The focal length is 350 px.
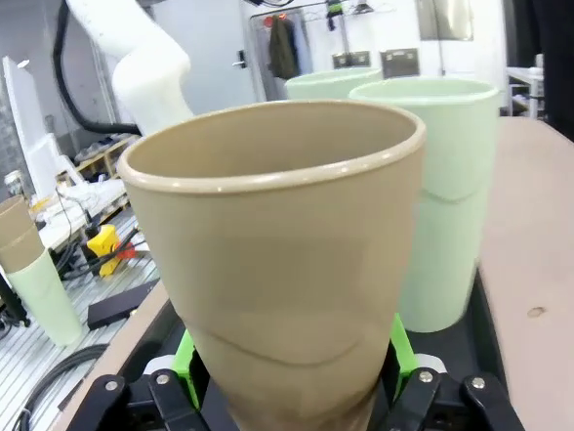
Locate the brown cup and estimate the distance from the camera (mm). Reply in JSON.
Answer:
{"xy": [277, 268], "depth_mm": 68}

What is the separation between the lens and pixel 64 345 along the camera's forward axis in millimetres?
493

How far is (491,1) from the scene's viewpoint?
9.497 ft

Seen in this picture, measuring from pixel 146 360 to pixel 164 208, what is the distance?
0.231 metres

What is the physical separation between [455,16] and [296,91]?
3884 millimetres

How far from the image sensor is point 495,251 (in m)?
0.290

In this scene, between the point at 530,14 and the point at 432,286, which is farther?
the point at 530,14

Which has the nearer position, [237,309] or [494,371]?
[237,309]

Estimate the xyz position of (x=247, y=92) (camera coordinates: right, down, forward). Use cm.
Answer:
(-46.3, -143.7, 396.6)

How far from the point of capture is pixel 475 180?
16.8cm

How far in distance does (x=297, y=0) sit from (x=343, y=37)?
0.646 m

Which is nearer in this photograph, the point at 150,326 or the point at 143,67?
the point at 150,326

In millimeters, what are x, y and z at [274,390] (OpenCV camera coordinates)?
(-4, 50, 93)

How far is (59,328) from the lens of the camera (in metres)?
0.480

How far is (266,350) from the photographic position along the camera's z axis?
82mm

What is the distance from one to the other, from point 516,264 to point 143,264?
654mm

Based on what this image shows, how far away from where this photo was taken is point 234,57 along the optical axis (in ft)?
12.388

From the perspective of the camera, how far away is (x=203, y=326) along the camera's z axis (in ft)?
0.278
